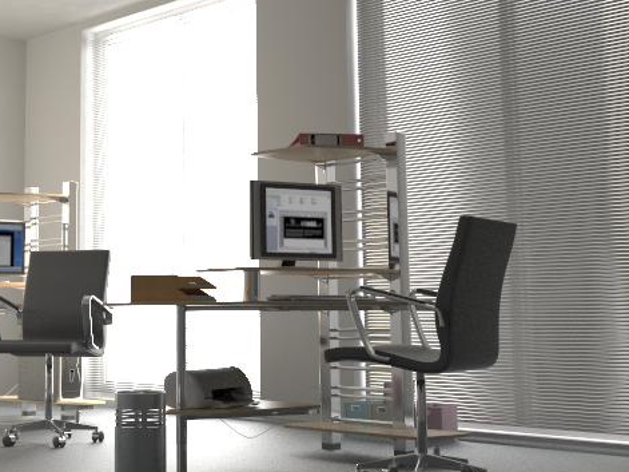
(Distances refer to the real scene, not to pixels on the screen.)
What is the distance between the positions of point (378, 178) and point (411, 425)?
1207mm

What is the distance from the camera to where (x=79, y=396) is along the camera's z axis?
24.5 ft

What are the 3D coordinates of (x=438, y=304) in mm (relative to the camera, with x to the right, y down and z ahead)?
(468, 256, 4625)

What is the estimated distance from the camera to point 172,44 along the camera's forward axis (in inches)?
343

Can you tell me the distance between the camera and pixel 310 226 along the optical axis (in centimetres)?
577

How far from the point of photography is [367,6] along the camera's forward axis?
726 cm

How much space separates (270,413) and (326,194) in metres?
1.19

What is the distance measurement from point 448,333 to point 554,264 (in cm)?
189

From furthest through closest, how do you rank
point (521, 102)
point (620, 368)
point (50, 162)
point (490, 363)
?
point (50, 162) > point (521, 102) > point (620, 368) > point (490, 363)

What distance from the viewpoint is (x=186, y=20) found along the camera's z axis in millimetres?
8419

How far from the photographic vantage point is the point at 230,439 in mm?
6570

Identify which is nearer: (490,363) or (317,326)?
(490,363)

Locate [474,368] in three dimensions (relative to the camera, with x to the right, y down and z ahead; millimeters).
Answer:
(632, 523, 4872)

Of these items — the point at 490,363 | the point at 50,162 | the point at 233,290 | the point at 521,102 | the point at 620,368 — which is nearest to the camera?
the point at 490,363

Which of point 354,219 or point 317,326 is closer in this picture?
point 354,219

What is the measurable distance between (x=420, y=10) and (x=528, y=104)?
3.15ft

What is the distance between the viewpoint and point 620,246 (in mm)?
6072

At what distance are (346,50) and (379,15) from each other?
29 cm

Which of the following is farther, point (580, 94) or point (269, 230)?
point (580, 94)

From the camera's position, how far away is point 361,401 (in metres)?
6.75

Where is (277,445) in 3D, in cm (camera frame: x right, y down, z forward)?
(-20, 109, 626)

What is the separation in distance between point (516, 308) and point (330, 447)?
1.26 m

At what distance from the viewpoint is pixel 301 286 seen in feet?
24.5
